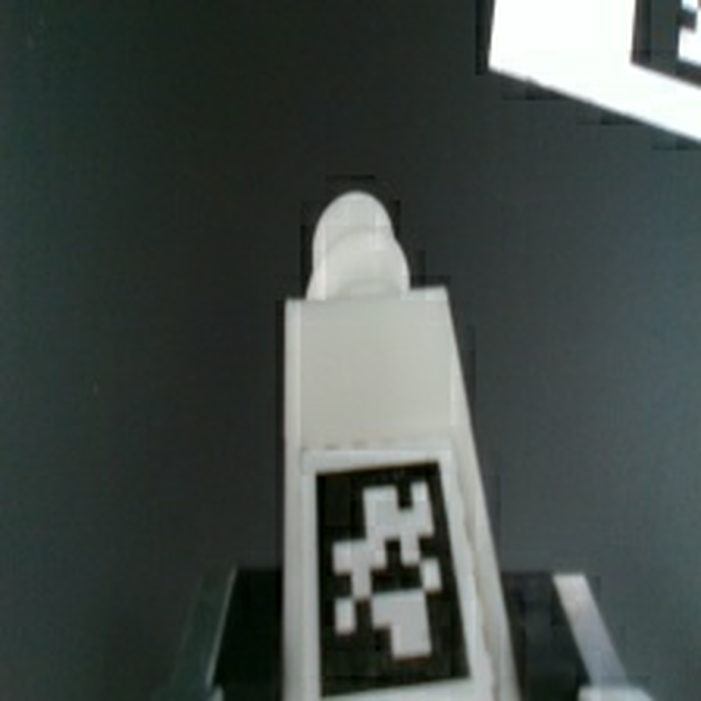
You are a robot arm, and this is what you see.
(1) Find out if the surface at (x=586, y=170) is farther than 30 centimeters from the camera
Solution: No
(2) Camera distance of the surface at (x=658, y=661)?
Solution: About 17.5 centimeters
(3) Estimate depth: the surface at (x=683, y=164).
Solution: About 18.7 centimeters
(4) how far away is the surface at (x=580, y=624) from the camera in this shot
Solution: About 7.4 centimeters
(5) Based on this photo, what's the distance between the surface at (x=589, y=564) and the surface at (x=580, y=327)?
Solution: About 4.8 centimeters
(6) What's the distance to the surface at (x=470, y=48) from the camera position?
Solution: About 18.9 centimeters
